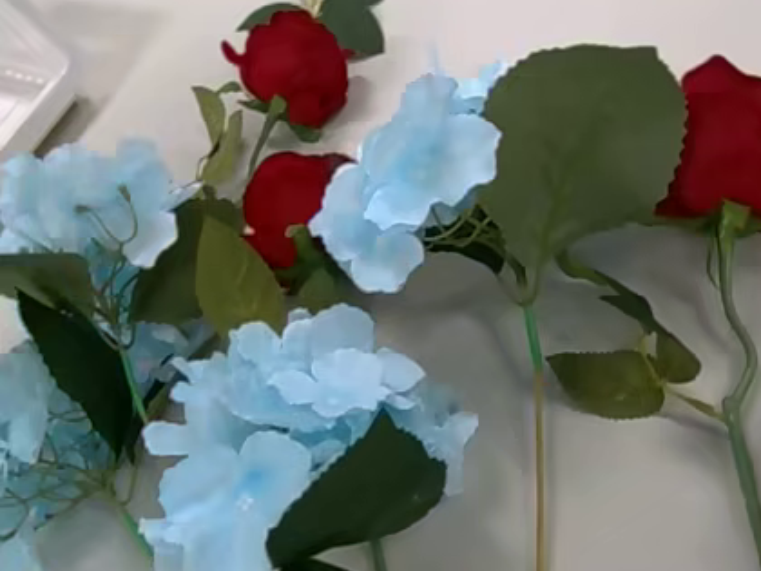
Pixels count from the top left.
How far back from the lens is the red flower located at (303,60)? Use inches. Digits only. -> 18.2
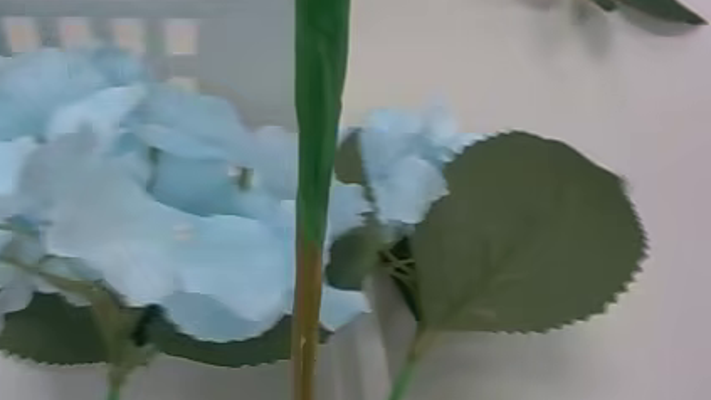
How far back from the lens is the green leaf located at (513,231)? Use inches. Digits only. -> 10.4
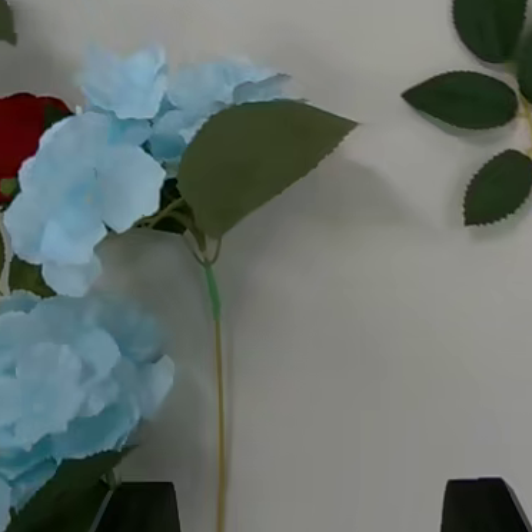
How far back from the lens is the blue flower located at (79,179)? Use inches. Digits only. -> 10.0
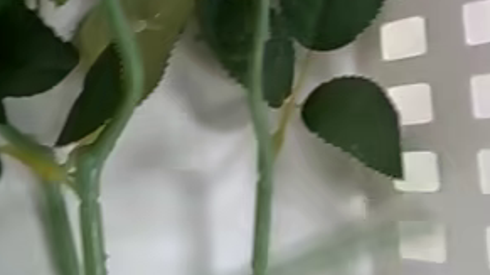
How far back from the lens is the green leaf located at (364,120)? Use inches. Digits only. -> 9.0
